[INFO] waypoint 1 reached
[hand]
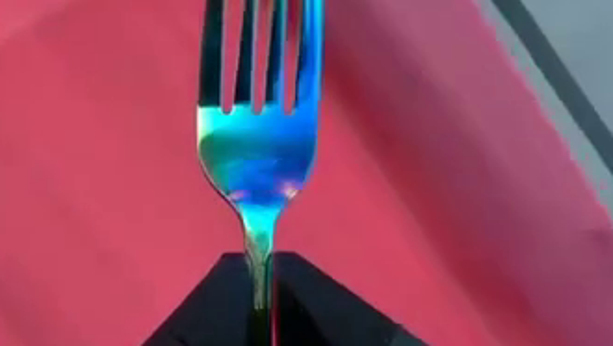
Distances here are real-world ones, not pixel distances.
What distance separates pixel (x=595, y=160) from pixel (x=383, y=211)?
about 146.2 cm
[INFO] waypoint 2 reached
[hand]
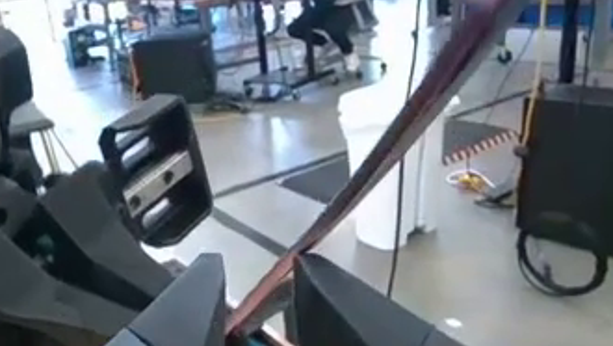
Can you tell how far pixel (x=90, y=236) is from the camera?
about 17.2 cm
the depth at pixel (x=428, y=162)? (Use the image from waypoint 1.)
about 19.8 cm
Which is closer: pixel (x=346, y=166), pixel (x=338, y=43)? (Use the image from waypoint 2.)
pixel (x=346, y=166)
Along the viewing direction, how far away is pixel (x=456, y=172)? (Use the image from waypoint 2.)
about 311.3 cm
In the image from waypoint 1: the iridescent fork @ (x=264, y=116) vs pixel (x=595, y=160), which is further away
pixel (x=595, y=160)
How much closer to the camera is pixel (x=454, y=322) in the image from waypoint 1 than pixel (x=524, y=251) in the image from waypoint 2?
208.3 cm
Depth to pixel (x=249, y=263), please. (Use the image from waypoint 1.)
about 9.8 cm
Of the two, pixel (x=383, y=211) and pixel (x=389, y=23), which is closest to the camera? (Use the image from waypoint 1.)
pixel (x=389, y=23)
